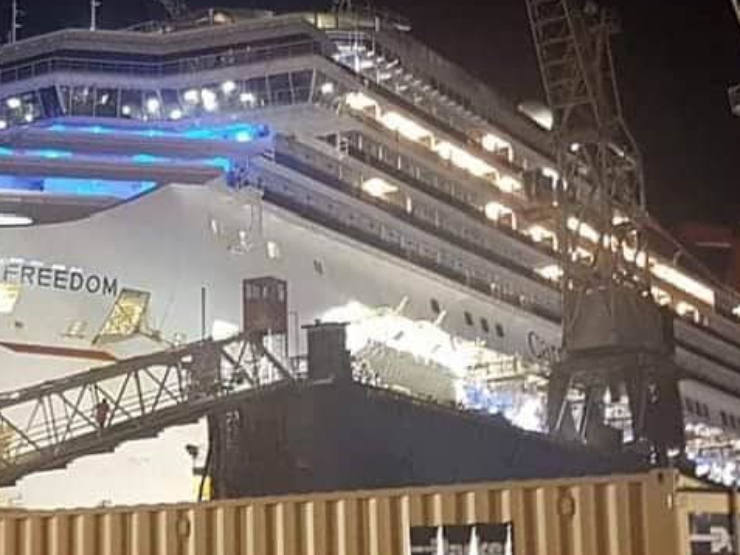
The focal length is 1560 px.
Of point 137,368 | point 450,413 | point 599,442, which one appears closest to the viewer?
point 137,368

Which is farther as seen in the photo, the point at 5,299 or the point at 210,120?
the point at 210,120

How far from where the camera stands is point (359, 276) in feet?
144

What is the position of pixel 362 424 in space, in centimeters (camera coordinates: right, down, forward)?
(-19, 297, 3231)

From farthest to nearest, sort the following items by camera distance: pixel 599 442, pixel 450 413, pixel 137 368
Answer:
pixel 599 442
pixel 450 413
pixel 137 368

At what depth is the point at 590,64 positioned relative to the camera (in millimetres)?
57679

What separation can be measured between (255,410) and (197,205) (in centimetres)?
860

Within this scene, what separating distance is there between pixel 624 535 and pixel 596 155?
4797 cm

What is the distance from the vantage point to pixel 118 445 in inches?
1233

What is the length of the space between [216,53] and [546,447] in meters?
14.2

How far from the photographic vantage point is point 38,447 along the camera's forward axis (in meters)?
31.4

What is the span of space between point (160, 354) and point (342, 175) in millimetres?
14538

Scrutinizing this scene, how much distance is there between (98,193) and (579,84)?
80.2 feet

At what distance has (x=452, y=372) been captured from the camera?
4832cm

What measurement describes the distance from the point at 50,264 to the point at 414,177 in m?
16.7

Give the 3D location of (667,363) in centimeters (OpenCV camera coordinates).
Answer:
(944, 270, 5190)

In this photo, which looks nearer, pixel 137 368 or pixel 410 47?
pixel 137 368

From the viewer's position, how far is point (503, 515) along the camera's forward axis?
11196 mm

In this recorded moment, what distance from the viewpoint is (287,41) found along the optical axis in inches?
1734

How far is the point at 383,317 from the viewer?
4443cm

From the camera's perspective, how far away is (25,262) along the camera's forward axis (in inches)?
1375

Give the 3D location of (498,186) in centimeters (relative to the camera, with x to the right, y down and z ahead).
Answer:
(460, -331, 5735)
